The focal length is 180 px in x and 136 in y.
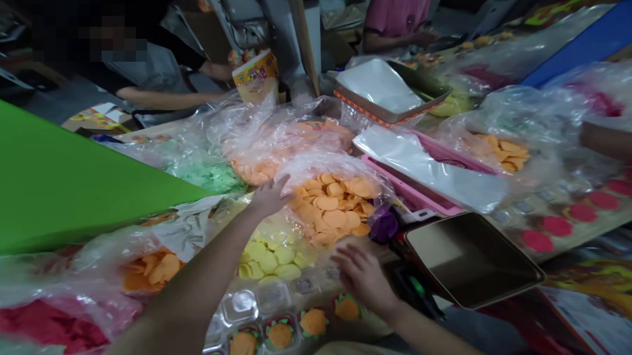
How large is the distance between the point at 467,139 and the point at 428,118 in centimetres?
22.3

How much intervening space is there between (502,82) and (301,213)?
0.954 metres

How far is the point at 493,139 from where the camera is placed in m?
0.595

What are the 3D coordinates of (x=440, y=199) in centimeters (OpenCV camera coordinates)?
(30.1, 7.2, 42.9)

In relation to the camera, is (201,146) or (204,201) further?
(201,146)

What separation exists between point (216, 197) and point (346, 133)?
0.475 metres

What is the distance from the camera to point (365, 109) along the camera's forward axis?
52.1 cm

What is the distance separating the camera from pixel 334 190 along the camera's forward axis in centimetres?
48.3

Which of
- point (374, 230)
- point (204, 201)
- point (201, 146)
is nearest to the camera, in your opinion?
point (204, 201)

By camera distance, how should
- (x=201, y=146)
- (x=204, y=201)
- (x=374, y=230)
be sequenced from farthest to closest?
(x=201, y=146) → (x=374, y=230) → (x=204, y=201)

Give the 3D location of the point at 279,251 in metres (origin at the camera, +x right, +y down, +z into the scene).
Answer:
(-0.098, 0.264, 0.463)

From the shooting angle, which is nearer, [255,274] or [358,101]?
[255,274]

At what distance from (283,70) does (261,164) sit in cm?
78.1

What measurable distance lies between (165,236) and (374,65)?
84.2 cm

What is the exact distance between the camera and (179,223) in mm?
402

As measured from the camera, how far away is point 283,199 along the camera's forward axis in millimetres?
417

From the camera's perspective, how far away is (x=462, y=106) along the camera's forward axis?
2.510 feet

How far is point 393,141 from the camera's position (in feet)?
1.683

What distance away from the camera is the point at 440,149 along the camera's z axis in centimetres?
51.0

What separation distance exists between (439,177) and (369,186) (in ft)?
0.561

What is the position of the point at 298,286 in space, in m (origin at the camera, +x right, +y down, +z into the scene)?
(-0.047, 0.390, 0.462)

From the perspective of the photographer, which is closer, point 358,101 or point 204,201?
point 204,201

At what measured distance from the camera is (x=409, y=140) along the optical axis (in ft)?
1.695
